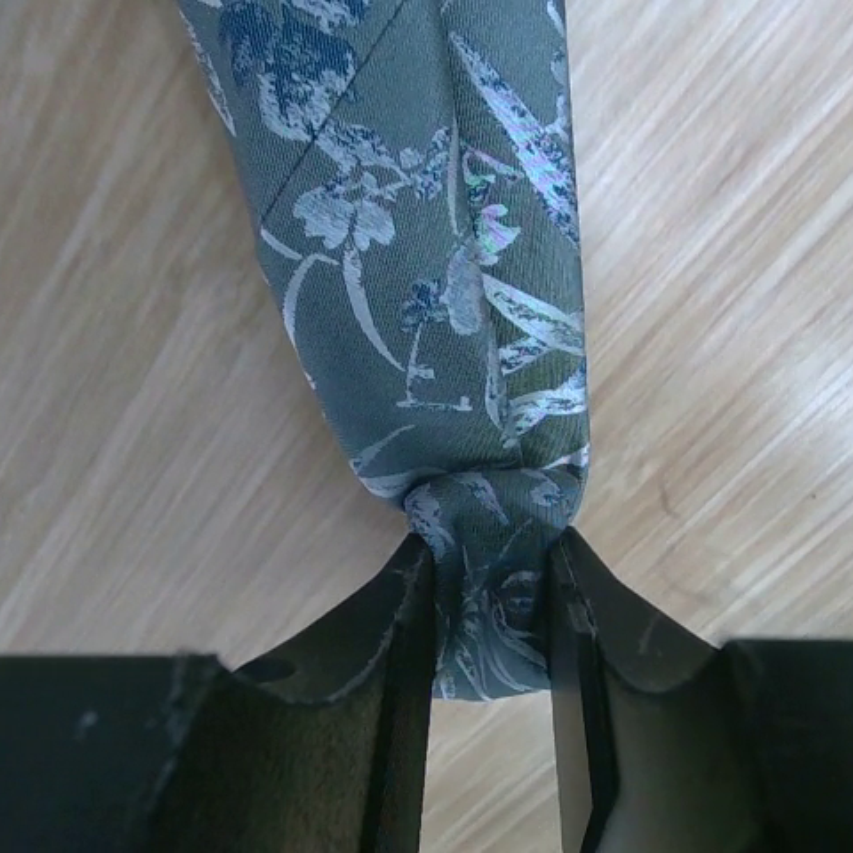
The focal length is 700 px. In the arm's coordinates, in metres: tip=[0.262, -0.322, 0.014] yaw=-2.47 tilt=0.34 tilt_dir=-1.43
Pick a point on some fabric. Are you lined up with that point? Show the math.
Fabric: at (397, 128)
Going straight down, the gripper lands at: (495, 515)
Offset right in the picture ~ -0.015 m
Offset up in the picture ~ 0.081 m
Picture right, in the arm's axes = (cos(yaw), sin(yaw)) = (cos(-2.47), sin(-2.47)) = (-0.783, -0.622)
Picture up, in the arm's axes = (-sin(yaw), cos(yaw)) = (0.622, -0.783)
Move = offset right * picture right + offset up * picture up = -0.015 * (-0.783, -0.622) + 0.081 * (0.622, -0.783) = (0.062, -0.054) m
New position = tip + move = (0.262, -0.322) + (0.062, -0.054) = (0.324, -0.376) m
Length of the move = sqrt(0.062**2 + (-0.054)**2) = 0.082 m
Lined up (within 0.02 m)? 0.082 >= 0.02, so no
